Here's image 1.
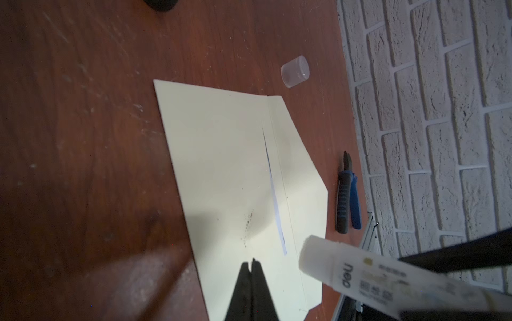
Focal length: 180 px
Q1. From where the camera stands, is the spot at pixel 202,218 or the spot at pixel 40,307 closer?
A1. Of the spot at pixel 202,218 and the spot at pixel 40,307, nearest the camera position is the spot at pixel 40,307.

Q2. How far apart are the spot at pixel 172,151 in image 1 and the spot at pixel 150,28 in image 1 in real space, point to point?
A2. The spot at pixel 172,151 in image 1 and the spot at pixel 150,28 in image 1 sit about 6.6 cm from each other.

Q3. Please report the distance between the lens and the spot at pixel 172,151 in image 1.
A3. The spot at pixel 172,151 in image 1 is at a depth of 10.4 cm.

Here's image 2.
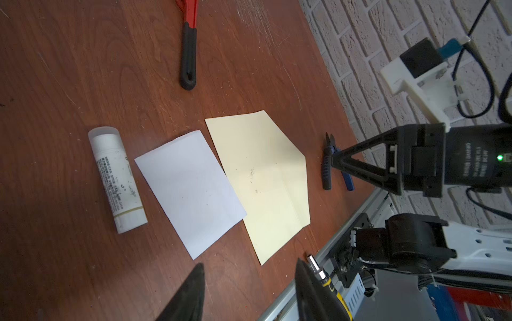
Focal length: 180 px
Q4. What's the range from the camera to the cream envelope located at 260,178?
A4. The camera depth at the cream envelope located at 260,178 is 30.7 cm.

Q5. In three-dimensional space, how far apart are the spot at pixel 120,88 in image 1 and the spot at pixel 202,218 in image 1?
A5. The distance separating the spot at pixel 120,88 in image 1 and the spot at pixel 202,218 in image 1 is roughly 7.9 cm.

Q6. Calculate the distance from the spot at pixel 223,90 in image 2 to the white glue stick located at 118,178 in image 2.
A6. The distance separating the spot at pixel 223,90 in image 2 and the white glue stick located at 118,178 in image 2 is roughly 21.1 cm.

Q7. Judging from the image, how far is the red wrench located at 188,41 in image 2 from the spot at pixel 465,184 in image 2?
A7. The real-world distance between the red wrench located at 188,41 in image 2 and the spot at pixel 465,184 in image 2 is approximately 38.2 cm.

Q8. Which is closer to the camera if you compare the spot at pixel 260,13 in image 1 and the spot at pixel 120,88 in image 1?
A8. Of the spot at pixel 260,13 in image 1 and the spot at pixel 120,88 in image 1, the camera is closer to the spot at pixel 120,88 in image 1.

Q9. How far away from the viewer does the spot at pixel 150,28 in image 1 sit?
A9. Relative to the camera, the spot at pixel 150,28 in image 1 sits at a depth of 10.3 cm.

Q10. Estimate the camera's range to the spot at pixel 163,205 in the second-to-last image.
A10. The spot at pixel 163,205 in the second-to-last image sits 9.7 cm from the camera.

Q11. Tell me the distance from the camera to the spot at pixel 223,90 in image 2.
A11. In camera coordinates, the spot at pixel 223,90 in image 2 has a depth of 31.4 cm.

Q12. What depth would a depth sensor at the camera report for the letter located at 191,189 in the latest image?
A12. The photo places the letter located at 191,189 in the latest image at a depth of 23.1 cm.

